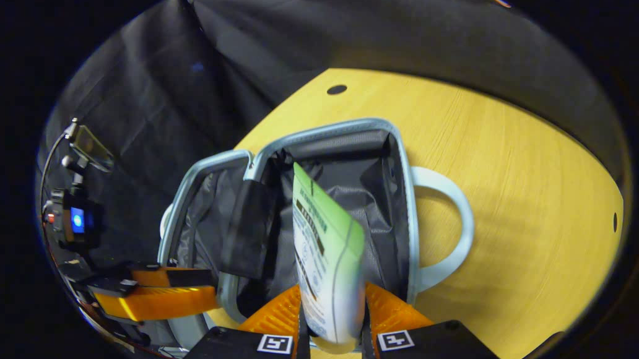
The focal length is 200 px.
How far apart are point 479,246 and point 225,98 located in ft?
3.697

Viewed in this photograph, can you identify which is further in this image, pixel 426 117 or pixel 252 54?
pixel 252 54

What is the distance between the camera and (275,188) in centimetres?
31.7

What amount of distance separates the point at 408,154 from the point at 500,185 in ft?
0.561

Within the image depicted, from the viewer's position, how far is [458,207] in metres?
0.191

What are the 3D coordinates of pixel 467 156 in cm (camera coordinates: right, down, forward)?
(24.4, -5.1, 26.0)

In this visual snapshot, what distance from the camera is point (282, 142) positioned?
323 mm

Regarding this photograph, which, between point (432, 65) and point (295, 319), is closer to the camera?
point (295, 319)

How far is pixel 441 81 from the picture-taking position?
0.370 metres

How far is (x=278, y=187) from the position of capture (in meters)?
0.323

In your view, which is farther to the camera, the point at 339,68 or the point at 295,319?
the point at 339,68

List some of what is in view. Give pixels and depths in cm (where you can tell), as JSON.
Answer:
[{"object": "pale suitcase handle", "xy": [452, 227], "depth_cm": 21.6}, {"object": "yellow wooden table", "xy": [524, 184]}]

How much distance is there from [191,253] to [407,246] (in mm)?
358

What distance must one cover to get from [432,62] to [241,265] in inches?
23.00

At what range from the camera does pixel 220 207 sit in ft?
1.073

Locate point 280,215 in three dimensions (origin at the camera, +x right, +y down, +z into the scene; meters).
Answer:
(-0.062, 0.063, 0.302)

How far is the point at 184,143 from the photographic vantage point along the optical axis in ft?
2.716

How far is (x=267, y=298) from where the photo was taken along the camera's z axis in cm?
22.9
